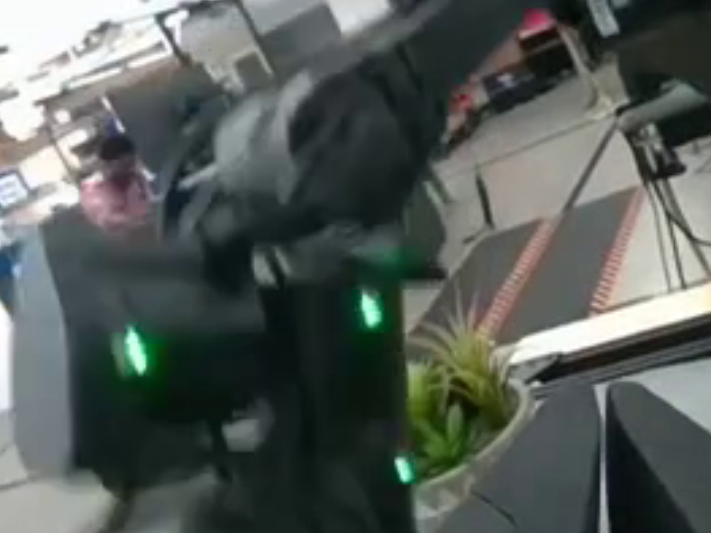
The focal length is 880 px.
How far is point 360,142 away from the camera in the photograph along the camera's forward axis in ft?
1.031

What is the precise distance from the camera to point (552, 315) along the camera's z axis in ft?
10.150

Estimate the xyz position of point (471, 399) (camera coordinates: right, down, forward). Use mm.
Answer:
(74, 83, 545)

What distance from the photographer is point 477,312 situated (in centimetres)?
349.7

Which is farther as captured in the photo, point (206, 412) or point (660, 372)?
point (660, 372)

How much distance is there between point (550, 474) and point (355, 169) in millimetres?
243

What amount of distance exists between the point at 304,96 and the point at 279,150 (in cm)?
2.1

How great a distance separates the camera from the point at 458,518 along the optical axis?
6.9 cm

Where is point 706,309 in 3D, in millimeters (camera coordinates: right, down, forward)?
(326, 41, 771)

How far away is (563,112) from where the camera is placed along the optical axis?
201.44 inches

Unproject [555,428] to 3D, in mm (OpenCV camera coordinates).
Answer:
(20, 17, 87)

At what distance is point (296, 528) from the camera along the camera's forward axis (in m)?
0.286

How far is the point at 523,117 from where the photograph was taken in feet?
17.197

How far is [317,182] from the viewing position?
306 mm

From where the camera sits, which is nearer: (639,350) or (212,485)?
(212,485)

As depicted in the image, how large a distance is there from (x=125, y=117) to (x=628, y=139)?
3439 millimetres

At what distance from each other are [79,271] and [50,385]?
34mm

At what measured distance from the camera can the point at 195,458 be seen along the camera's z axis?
0.948 feet

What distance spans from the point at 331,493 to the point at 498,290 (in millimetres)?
3326

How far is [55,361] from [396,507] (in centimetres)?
12.1
